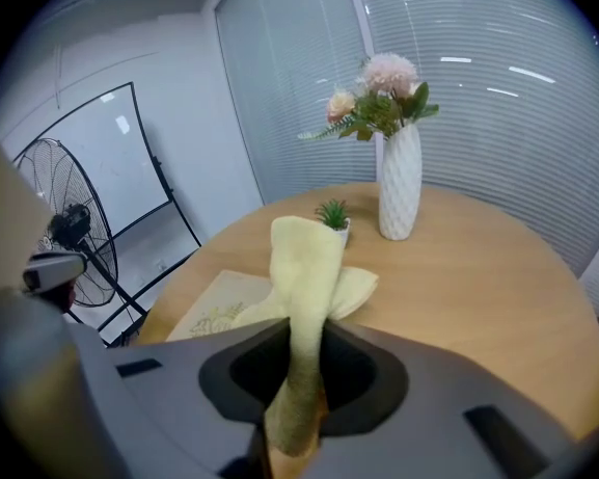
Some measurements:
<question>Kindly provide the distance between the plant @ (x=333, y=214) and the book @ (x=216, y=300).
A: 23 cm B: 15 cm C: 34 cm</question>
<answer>A: 23 cm</answer>
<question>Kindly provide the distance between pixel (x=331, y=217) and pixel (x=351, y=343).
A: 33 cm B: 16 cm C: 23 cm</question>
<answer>C: 23 cm</answer>
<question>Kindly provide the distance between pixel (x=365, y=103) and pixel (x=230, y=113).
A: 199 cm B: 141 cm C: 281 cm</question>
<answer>B: 141 cm</answer>
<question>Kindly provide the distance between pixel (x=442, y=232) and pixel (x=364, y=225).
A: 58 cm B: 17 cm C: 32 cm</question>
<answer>B: 17 cm</answer>
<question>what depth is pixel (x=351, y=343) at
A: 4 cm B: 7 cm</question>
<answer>B: 7 cm</answer>
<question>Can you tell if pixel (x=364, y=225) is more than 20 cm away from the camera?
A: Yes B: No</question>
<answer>A: Yes</answer>
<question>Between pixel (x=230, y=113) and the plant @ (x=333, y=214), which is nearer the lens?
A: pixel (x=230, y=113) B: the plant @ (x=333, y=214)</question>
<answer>B: the plant @ (x=333, y=214)</answer>
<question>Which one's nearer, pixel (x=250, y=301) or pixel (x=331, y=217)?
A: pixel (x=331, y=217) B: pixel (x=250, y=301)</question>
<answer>B: pixel (x=250, y=301)</answer>
